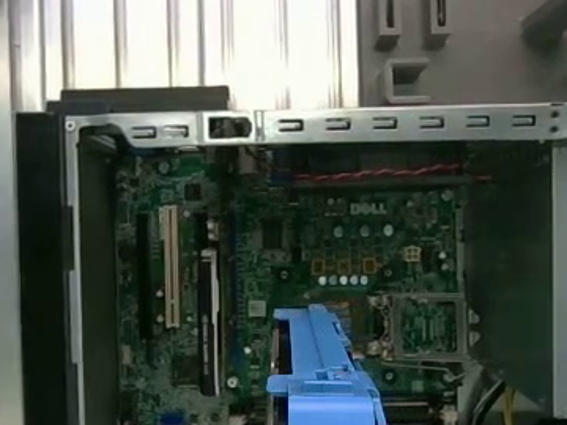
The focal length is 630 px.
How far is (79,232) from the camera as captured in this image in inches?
11.72

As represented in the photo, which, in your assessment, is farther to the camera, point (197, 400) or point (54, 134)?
point (197, 400)

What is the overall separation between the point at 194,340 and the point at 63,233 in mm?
179

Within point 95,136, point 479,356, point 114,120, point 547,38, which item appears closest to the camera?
point 114,120

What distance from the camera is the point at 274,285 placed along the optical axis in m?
0.449

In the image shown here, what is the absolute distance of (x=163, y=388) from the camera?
17.57 inches

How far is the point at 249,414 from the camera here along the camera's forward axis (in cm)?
43.9

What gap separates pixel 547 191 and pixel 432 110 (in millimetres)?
76

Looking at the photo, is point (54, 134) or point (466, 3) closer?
point (54, 134)

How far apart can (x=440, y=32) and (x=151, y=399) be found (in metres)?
0.330

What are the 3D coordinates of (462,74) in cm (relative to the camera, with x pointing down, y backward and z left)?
(-10.1, -46.1, -13.1)

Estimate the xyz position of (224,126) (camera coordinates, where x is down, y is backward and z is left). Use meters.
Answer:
(-0.040, -0.293, 0.027)

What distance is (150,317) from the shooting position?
1.455ft

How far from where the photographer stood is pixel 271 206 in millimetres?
450

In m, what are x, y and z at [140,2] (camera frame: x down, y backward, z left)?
(-0.157, -0.469, 0.106)

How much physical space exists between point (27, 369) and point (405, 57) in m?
0.329

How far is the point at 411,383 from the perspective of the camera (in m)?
0.449

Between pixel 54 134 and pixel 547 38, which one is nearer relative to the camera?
pixel 54 134

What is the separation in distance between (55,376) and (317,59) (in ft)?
0.960

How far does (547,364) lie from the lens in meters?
0.315

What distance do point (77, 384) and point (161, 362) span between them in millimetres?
154

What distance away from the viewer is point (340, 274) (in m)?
0.443

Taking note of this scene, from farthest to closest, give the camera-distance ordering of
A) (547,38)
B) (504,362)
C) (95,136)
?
(547,38)
(504,362)
(95,136)
